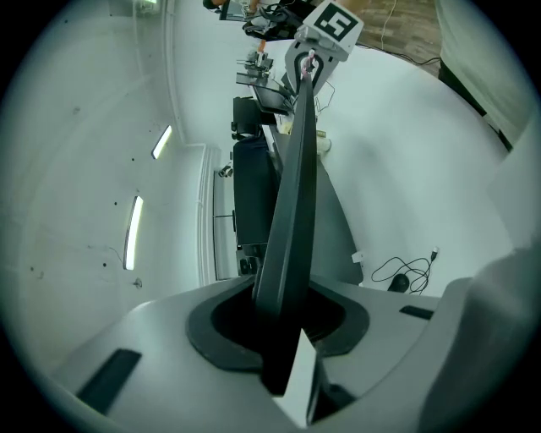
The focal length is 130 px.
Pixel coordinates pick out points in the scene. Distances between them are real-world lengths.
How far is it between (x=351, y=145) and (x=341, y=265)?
1.614 feet

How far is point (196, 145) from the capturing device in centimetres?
401.3

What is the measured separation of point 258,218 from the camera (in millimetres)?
555

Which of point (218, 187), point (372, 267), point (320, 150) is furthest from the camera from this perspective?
point (218, 187)

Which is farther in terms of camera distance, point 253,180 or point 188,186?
point 188,186

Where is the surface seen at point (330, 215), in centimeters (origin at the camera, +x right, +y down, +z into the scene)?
(24.2, 1.3, 50.3)

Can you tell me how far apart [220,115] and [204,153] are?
1.381 metres

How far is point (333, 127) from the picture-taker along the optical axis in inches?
21.11

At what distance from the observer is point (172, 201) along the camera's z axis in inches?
119.97

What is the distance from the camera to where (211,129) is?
3599mm

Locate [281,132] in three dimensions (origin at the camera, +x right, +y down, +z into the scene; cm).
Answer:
(8.4, -70.6, 102.4)

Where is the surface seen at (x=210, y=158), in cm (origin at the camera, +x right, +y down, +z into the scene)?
(-215.7, -185.6, 399.2)

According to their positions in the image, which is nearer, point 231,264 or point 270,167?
point 270,167

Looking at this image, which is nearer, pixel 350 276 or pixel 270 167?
pixel 350 276

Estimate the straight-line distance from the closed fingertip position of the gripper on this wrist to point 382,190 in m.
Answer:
0.467

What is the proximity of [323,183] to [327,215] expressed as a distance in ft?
0.568

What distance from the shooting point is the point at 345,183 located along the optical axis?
0.524m

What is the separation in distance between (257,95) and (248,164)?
771 mm

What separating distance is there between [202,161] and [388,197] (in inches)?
181.72

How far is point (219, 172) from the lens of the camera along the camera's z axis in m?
3.991

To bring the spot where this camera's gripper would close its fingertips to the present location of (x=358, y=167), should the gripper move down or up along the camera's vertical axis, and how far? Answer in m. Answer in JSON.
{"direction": "up", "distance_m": 0.232}

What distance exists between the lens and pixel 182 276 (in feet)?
8.057

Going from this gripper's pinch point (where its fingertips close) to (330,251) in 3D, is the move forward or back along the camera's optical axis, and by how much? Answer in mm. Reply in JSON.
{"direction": "forward", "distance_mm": 318}

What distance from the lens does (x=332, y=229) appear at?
1.551ft

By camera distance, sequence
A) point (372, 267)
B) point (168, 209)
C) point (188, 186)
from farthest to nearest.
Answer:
point (188, 186)
point (168, 209)
point (372, 267)

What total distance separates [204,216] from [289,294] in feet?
12.032

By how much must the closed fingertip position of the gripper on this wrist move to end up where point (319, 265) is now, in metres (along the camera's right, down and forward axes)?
(0.147, 0.123, 0.284)
